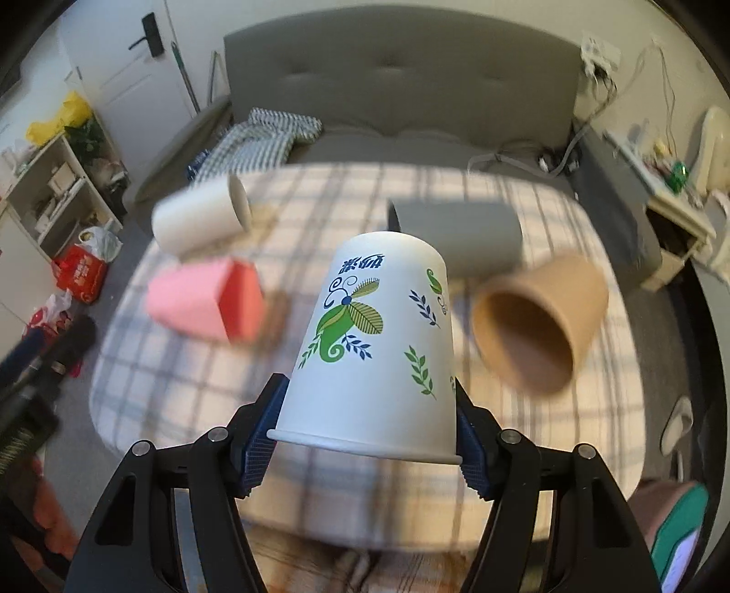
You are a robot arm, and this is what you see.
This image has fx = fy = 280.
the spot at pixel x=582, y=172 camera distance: 55.7 centimeters
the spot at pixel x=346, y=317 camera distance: 8.6 centimeters
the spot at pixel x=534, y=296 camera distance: 13.2 centimeters
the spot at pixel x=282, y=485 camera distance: 16.0 centimeters
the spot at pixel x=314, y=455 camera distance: 17.1 centimeters
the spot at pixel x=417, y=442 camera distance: 6.6 centimeters
